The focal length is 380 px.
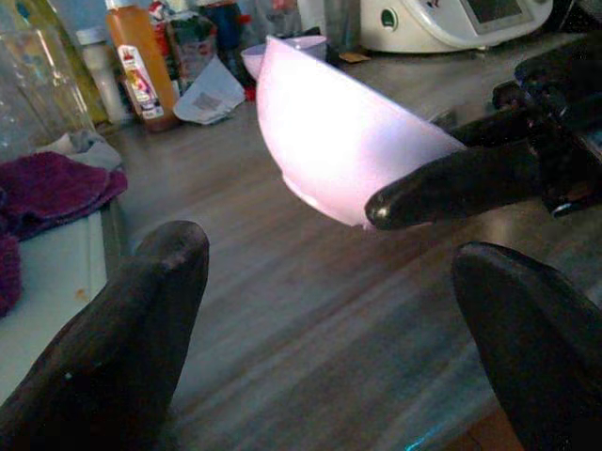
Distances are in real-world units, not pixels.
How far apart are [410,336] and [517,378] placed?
0.102 m

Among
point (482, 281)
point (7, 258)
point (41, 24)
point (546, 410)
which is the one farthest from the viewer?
point (41, 24)

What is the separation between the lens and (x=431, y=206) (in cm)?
15.1

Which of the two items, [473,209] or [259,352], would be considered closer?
[473,209]

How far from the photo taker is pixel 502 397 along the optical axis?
0.265 feet

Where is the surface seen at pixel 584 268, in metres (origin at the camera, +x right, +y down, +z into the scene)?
(0.142, 0.022, 0.192)

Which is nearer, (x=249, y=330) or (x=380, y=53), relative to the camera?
(x=249, y=330)

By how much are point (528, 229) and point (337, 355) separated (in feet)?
0.462

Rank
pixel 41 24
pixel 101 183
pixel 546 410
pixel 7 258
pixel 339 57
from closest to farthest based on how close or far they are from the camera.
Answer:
1. pixel 546 410
2. pixel 7 258
3. pixel 101 183
4. pixel 41 24
5. pixel 339 57

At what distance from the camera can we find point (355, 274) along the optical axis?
215 millimetres

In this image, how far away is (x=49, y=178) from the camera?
0.304m

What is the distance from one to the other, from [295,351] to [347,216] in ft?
0.225

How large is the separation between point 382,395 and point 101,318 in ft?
0.407

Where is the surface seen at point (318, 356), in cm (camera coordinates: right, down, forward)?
(0.6, 6.0, 17.3)

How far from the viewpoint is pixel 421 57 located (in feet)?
2.112

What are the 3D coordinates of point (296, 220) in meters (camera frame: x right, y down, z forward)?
(-0.005, -0.004, 0.274)

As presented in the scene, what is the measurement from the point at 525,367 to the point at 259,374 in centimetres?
12.3

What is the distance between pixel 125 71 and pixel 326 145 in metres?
0.430

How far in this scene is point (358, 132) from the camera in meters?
0.154

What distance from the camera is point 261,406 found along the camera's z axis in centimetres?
15.7

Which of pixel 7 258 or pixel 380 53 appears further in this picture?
pixel 380 53

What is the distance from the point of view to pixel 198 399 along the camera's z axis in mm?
164

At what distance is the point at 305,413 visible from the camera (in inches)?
5.97
